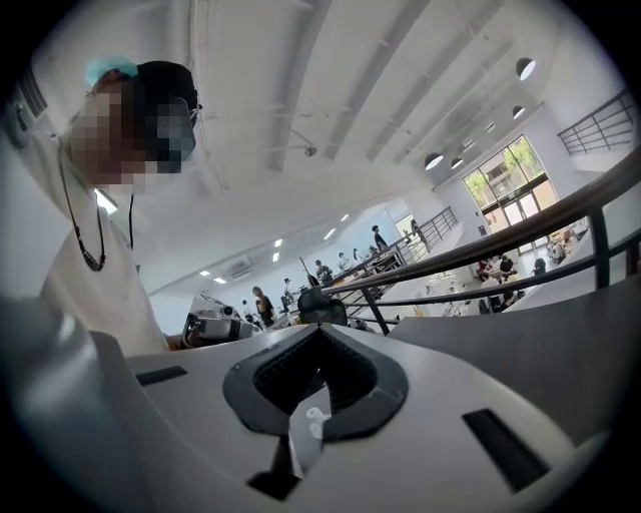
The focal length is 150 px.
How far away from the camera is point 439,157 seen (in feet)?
7.36

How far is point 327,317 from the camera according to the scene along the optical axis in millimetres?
1073

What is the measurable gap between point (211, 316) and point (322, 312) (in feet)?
3.11

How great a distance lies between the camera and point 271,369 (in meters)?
0.07

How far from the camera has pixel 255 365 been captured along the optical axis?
0.06m

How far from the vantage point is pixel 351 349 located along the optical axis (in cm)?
7.9

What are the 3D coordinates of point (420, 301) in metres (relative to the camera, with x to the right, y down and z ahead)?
(0.551, 0.264, 0.749)

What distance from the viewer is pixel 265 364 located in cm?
6.6

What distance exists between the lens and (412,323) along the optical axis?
662mm

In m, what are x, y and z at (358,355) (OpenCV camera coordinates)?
(0.020, 0.056, 0.074)

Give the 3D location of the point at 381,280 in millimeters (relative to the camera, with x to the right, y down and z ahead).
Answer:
(381, 167, 938)

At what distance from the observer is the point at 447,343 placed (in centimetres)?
41.2

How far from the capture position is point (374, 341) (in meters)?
0.08
